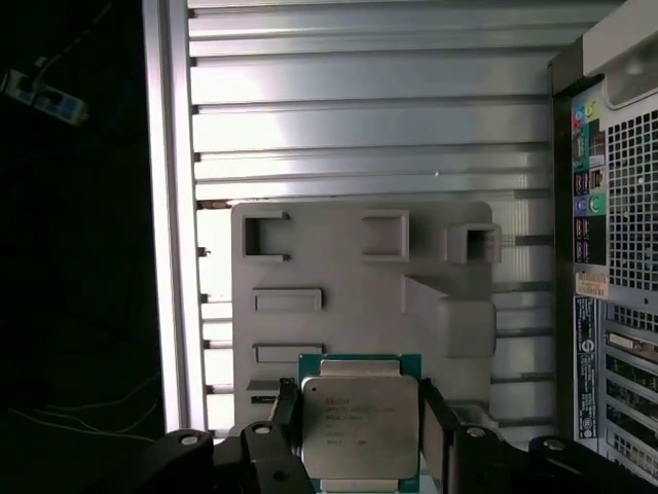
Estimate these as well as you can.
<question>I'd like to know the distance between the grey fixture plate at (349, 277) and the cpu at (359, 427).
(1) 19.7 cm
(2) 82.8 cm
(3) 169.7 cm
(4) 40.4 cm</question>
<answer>1</answer>
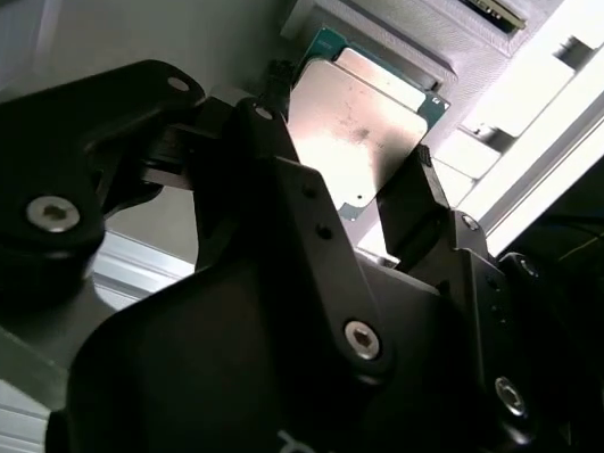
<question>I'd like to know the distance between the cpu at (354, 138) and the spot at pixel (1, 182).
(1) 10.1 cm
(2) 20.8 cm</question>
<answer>1</answer>
